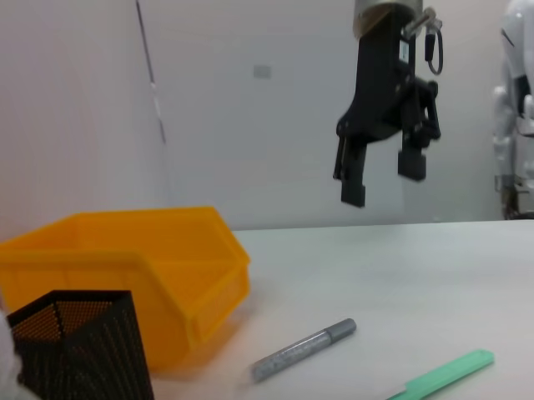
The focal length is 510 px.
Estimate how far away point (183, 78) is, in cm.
84.6
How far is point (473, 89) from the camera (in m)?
2.249
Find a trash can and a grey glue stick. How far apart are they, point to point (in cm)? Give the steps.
Trash can: at (125, 258), depth ≈ 41.8 cm
Grey glue stick: at (304, 351), depth ≈ 43.8 cm
Gap across the image ≈ 17.0 cm
Depth gap = 43.8 - 41.8 = 2.0 cm
Straight-line distance = √(gap across the image² + depth gap²) = √(17.0² + 2.0²) = 17.1 cm
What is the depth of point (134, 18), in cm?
83.3
